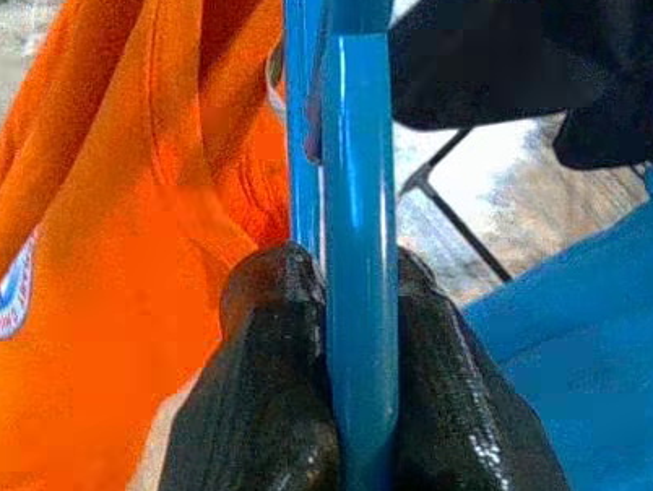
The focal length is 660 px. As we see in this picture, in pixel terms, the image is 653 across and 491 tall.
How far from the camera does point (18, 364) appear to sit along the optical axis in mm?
270

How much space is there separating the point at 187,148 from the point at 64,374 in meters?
0.140

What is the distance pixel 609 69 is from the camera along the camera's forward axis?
608 mm

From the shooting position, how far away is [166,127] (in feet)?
0.591

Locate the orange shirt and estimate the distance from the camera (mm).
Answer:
(85,231), 209 mm

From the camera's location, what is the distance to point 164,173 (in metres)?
0.189

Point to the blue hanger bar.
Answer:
(356, 184)

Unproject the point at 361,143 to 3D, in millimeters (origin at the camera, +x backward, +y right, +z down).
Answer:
(-63, 3, -9)

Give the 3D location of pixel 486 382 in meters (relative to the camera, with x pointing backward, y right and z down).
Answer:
(-0.064, 0.015, 0.013)

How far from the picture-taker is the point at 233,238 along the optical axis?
20.7 centimetres

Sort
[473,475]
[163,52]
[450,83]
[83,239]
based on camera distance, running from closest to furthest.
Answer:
[473,475] < [163,52] < [83,239] < [450,83]

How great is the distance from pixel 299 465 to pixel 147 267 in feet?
0.572

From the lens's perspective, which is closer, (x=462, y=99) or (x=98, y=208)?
(x=98, y=208)

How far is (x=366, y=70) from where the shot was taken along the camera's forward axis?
64 mm

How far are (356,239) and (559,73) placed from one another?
610mm

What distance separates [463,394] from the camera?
62 mm

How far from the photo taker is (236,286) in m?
0.084
